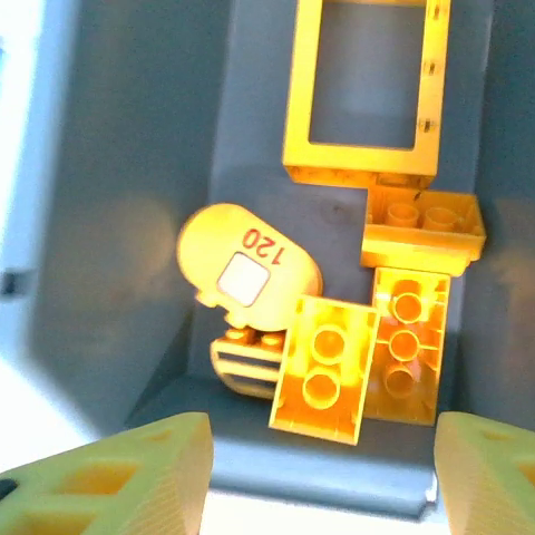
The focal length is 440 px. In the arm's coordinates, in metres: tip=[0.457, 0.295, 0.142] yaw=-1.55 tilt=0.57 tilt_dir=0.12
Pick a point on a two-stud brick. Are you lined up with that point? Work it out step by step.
Two-stud brick: pixel (326, 368)
Where the gripper would land: (332, 387)
Offset right in the picture ≈ -0.002 m
Offset up in the picture ≈ 0.006 m
Picture right, in the arm's axes = (cos(yaw), sin(yaw)) = (cos(-1.55), sin(-1.55)) = (0.021, -1.000)
Picture up, in the arm's axes = (-sin(yaw), cos(yaw)) = (1.000, 0.021)
Move = offset right * picture right + offset up * picture up = -0.002 * (0.021, -1.000) + 0.006 * (1.000, 0.021) = (0.006, 0.002) m
Target = tip + move = (0.457, 0.295) + (0.006, 0.002) = (0.463, 0.297) m
Length of the move = sqrt(0.006^2 + 0.002^2) = 0.006 m
Lined up (within 0.02 m)? 0.006 < 0.02, so yes
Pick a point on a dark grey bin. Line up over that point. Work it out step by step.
Dark grey bin: pixel (114, 223)
Where the gripper would land: (332, 387)
Offset right in the picture ≈ -0.066 m
Offset up in the picture ≈ 0.053 m
Picture right, in the arm's axes = (cos(yaw), sin(yaw)) = (cos(-1.55), sin(-1.55)) = (0.021, -1.000)
Picture up, in the arm's axes = (-sin(yaw), cos(yaw)) = (1.000, 0.021)
Move = offset right * picture right + offset up * picture up = -0.066 * (0.021, -1.000) + 0.053 * (1.000, 0.021) = (0.052, 0.067) m
Target = tip + move = (0.457, 0.295) + (0.052, 0.067) = (0.509, 0.362) m
Length of the move = sqrt(0.052^2 + 0.067^2) = 0.085 m
Lined up before moving (within 0.02 m)? 0.085 >= 0.02, so no
